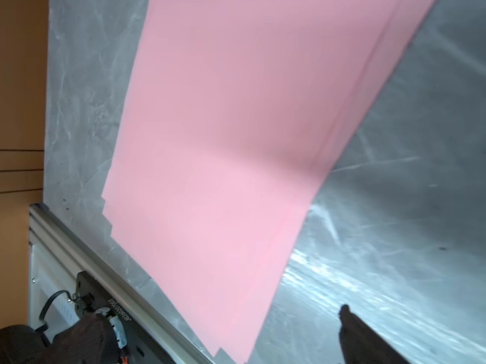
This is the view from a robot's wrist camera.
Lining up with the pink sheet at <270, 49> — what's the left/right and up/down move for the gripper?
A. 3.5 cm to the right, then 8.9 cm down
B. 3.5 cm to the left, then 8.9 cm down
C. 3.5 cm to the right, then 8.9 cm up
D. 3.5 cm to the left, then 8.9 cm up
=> C
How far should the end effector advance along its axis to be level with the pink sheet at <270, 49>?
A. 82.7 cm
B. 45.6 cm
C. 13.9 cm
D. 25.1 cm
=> C
